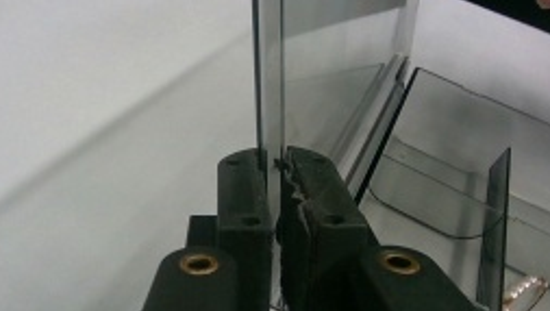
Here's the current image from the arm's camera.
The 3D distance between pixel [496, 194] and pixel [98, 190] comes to 7.2 inches.
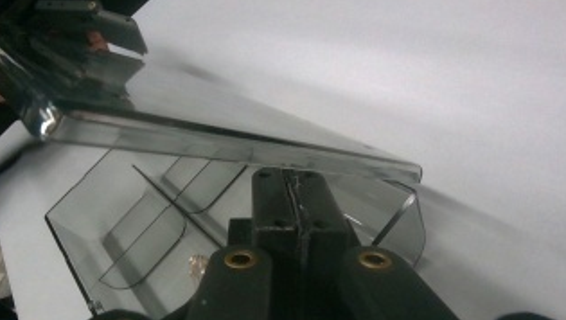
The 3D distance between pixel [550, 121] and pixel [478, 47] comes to 2.6 inches.
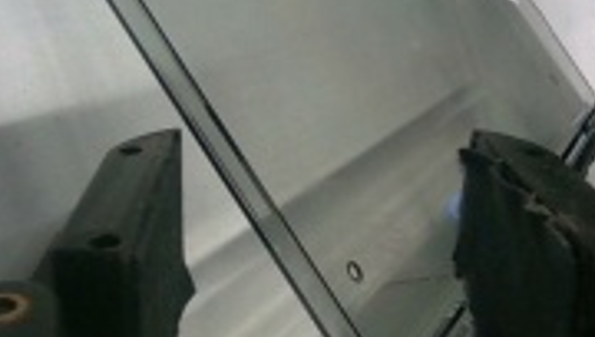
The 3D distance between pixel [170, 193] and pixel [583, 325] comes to 2.0 inches.
